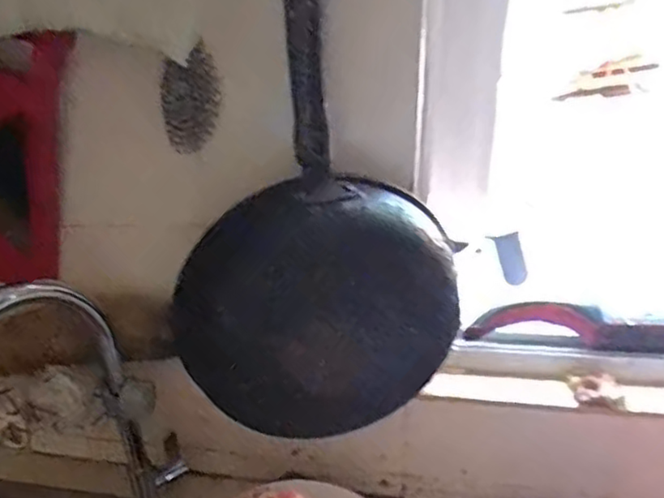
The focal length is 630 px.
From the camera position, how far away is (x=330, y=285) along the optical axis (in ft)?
1.897

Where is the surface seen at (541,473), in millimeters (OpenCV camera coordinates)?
(213, 239, 716)

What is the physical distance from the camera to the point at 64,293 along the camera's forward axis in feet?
1.807

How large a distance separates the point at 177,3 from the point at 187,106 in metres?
0.090

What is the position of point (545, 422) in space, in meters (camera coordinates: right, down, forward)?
(0.204, 0.176, 0.682)

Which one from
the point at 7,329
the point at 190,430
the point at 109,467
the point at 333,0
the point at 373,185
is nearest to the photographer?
the point at 333,0

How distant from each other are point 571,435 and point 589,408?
37 mm

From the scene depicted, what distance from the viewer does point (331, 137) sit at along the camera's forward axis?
1.741 ft

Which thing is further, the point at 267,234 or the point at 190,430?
the point at 190,430

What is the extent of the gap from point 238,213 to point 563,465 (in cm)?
43.8

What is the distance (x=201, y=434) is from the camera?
0.703m

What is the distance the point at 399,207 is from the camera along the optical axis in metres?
0.553

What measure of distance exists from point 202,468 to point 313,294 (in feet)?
0.960

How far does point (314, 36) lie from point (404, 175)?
0.493ft

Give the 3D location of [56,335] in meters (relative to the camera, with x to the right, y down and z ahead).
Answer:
(-0.302, 0.094, 0.645)

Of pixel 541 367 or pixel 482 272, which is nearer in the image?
pixel 541 367

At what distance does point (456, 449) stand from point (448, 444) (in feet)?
0.042

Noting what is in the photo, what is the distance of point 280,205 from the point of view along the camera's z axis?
53.7 centimetres

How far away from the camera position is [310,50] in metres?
0.511

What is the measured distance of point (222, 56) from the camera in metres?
0.554

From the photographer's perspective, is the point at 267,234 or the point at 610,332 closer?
the point at 267,234

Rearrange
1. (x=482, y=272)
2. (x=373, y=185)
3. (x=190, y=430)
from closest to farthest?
1. (x=373, y=185)
2. (x=190, y=430)
3. (x=482, y=272)

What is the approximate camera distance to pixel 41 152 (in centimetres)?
67.7
